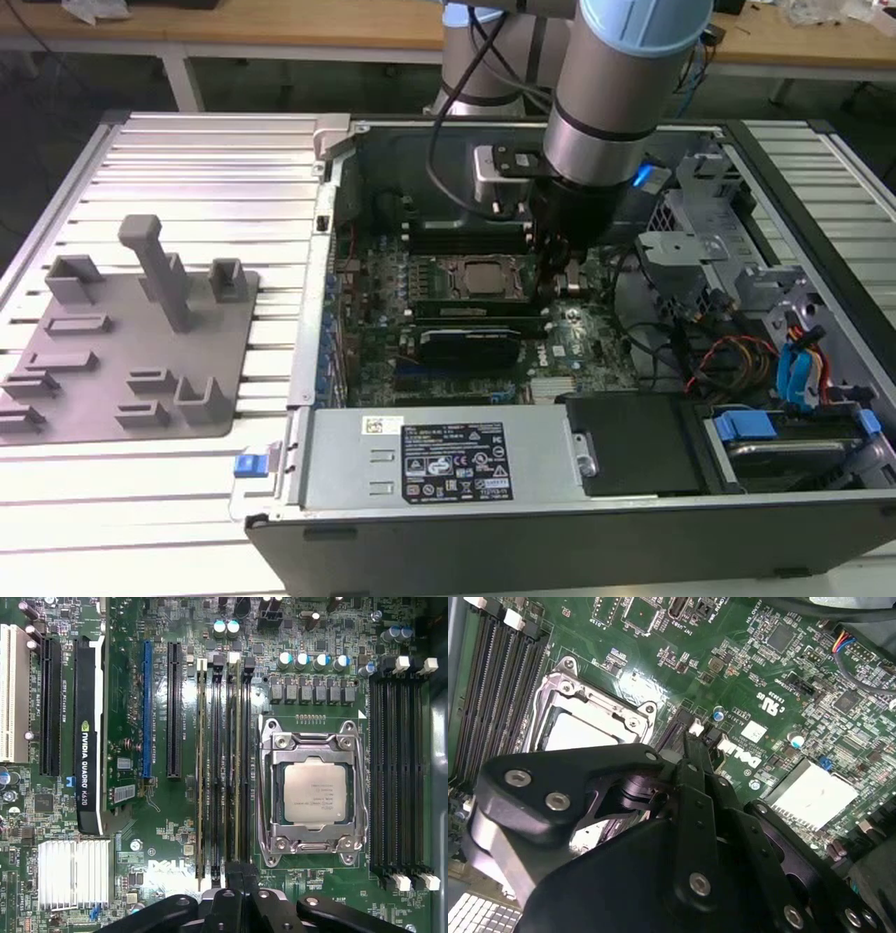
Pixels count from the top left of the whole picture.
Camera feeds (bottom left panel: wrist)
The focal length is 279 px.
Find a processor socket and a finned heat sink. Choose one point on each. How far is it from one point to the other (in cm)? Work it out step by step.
Processor socket: at (315, 794), depth ≈ 18.9 cm
Finned heat sink: at (73, 874), depth ≈ 17.5 cm
Offset in the image plane ≈ 16.6 cm
Depth offset = 18.9 − 17.5 = 1.4 cm
Total distance = √(offset in the image plane² + depth offset²) = √(16.6² + 1.4²) = 16.7 cm
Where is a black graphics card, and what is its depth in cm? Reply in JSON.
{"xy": [90, 737], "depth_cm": 11.9}
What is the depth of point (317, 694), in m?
0.191
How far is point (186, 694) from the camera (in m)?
0.191
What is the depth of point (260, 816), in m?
0.191
